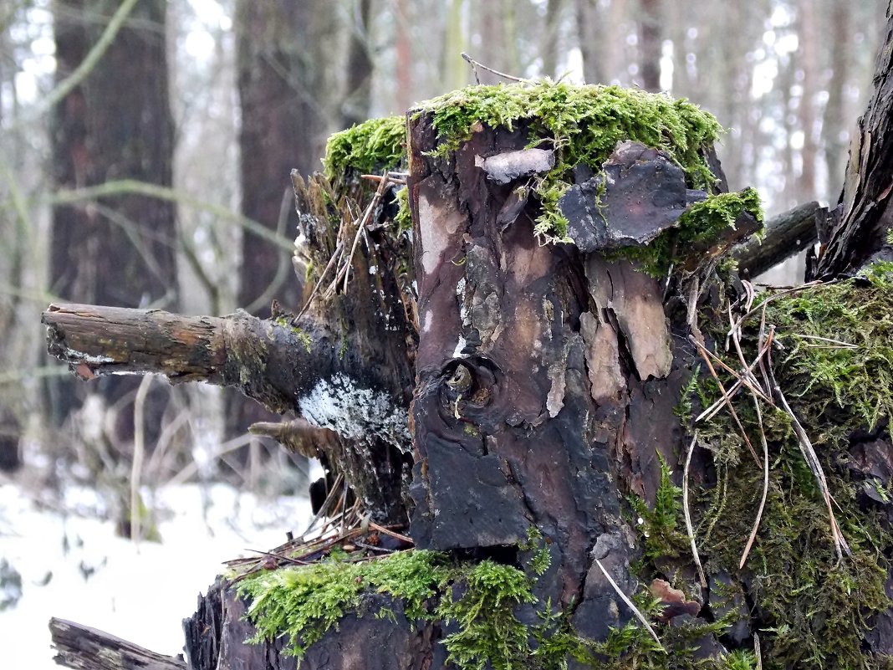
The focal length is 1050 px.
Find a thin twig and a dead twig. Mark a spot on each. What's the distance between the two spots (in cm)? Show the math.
Thin twig: pixel (764, 487), depth ≈ 62.5 cm
Dead twig: pixel (811, 462), depth ≈ 62.1 cm
Offset in the image plane ≈ 3.0 cm
Depth offset = 62.5 − 62.1 = 0.4 cm
Distance = √(offset in the image plane² + depth offset²) = √(3.0² + 0.4²) = 3.0 cm
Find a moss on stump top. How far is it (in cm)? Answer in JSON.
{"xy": [548, 129], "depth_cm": 61.9}
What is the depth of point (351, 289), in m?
0.751
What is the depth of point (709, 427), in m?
0.634
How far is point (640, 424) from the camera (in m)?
0.623
